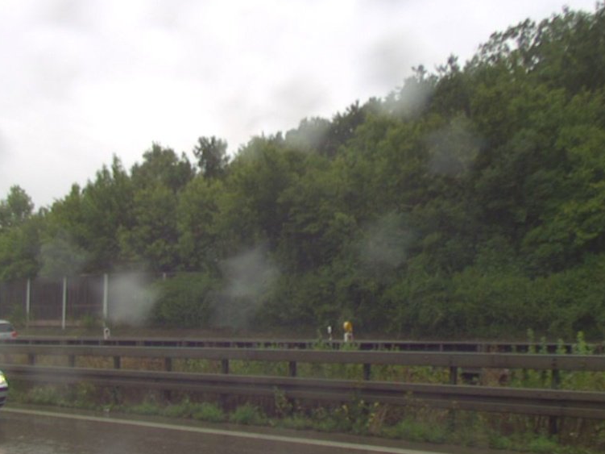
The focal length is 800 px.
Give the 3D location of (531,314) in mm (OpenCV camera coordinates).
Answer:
(9621, 3680, 35478)

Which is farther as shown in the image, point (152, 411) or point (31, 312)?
point (31, 312)

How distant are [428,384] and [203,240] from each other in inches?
1541

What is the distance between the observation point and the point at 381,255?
43879mm

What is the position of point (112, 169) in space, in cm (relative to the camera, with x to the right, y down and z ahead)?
(-1281, -379, 5363)

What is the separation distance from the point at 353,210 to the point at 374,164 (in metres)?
4.79

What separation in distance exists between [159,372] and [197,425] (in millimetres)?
2742

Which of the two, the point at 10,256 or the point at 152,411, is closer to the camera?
the point at 152,411

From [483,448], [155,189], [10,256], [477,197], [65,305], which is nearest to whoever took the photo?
[483,448]

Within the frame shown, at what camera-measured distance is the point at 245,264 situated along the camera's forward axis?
46.3 m

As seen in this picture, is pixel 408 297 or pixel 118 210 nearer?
pixel 408 297

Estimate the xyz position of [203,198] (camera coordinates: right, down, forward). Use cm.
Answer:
(-636, -174, 5123)

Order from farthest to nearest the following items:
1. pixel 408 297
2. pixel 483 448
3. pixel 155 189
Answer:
pixel 155 189 > pixel 408 297 > pixel 483 448

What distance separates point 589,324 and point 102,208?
3166 cm

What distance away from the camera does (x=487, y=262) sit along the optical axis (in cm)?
3763

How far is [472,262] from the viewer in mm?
38762

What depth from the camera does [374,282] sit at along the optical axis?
39895 mm

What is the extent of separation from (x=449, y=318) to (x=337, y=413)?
26361 mm

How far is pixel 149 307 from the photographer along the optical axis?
157 ft

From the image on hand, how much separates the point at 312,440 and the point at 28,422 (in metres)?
5.59

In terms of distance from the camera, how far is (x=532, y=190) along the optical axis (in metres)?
37.1

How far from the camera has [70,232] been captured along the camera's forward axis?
54393 mm

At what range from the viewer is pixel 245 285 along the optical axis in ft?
148
